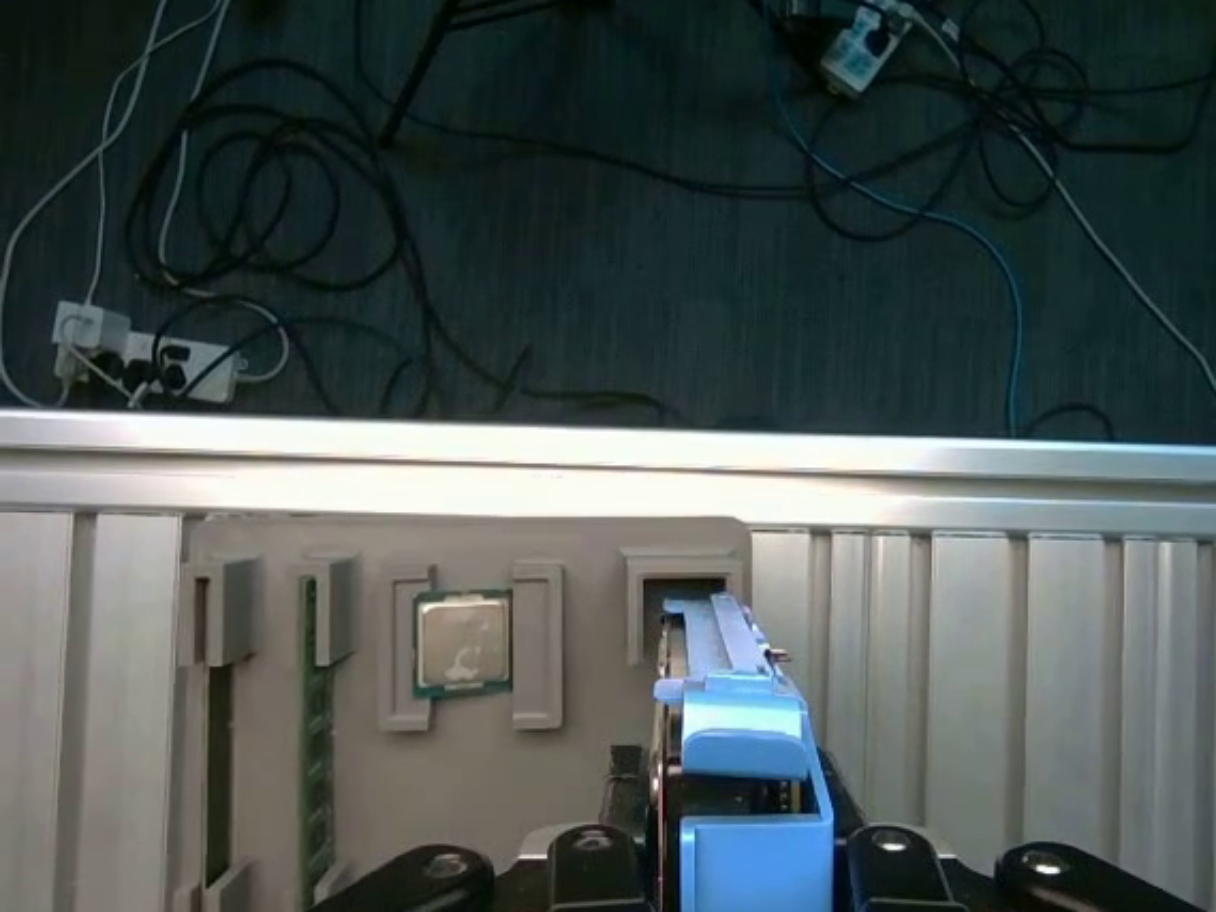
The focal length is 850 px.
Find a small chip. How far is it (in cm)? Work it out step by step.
Pixel: (462, 626)
Edges: (462, 592), (462, 690)
Size in pixels = 690 − 592 = 98 px
Actual size ≈ 3.5 cm
Distance from the camera = focal length × actual size ÷ size in pixels = 850 × 3.5 ÷ 98 = 30.4 cm
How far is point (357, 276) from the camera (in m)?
1.136
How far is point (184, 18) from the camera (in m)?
1.142
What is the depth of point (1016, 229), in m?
1.197
